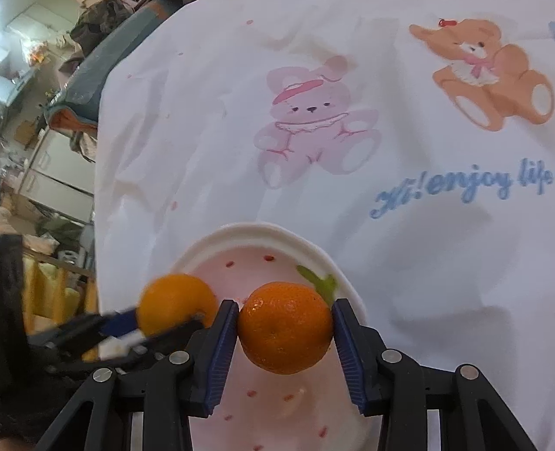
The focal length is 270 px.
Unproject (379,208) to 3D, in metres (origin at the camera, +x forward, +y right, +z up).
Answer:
(0.157, 0.062, 0.011)

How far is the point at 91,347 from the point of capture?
0.489 ft

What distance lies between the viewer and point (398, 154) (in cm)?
15.8

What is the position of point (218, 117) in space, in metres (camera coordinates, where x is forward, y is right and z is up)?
(0.285, -0.067, 0.123)

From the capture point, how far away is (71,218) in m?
1.855

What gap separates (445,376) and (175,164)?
31.9cm

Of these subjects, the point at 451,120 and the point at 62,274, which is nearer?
the point at 451,120

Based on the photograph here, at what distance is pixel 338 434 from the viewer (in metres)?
0.116

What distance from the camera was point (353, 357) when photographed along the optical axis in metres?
0.073

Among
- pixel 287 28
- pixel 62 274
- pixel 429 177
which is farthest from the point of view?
pixel 62 274

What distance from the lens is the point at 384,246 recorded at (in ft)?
0.482

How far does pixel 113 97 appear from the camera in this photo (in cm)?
36.5

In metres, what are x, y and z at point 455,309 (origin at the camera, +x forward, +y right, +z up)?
(0.109, 0.089, -0.041)

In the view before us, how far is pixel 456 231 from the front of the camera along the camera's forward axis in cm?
11.7

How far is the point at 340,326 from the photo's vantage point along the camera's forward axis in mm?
92

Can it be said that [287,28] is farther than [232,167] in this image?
Yes

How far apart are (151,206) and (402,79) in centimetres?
29.6

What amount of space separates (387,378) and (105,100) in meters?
0.522

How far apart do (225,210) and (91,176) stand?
2.590 metres

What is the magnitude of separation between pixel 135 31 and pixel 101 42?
0.307 feet

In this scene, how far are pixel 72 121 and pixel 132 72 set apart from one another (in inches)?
5.45

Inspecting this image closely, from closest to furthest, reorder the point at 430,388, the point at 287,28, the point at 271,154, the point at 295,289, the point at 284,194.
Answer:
the point at 430,388
the point at 295,289
the point at 284,194
the point at 271,154
the point at 287,28
